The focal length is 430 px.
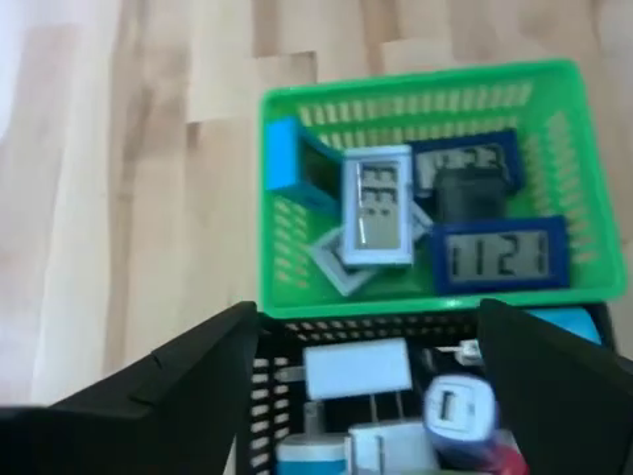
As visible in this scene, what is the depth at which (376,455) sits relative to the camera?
18.4cm

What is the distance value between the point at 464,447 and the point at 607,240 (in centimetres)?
10.2

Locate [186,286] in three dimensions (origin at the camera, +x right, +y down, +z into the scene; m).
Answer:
(-0.076, 0.029, 0.254)

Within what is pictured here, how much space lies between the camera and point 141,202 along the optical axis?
10.76 inches

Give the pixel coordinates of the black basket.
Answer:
(434, 335)

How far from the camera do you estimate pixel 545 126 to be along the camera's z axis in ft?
0.700

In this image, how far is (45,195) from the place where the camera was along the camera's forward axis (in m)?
0.286

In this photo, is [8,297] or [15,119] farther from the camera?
[15,119]

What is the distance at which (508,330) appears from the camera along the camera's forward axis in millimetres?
88

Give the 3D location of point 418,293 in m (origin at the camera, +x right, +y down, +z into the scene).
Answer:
(0.053, 0.029, 0.220)

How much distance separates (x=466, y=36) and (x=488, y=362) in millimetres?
239

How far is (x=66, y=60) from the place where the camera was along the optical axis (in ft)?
1.028

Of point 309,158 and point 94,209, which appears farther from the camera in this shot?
point 94,209

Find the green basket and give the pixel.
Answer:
[434, 91]

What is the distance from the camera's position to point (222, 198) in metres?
0.265

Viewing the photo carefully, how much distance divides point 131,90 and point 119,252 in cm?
11.5

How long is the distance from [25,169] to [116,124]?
0.069 m

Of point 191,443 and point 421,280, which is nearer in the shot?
point 191,443

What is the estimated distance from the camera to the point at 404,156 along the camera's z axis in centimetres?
21.7
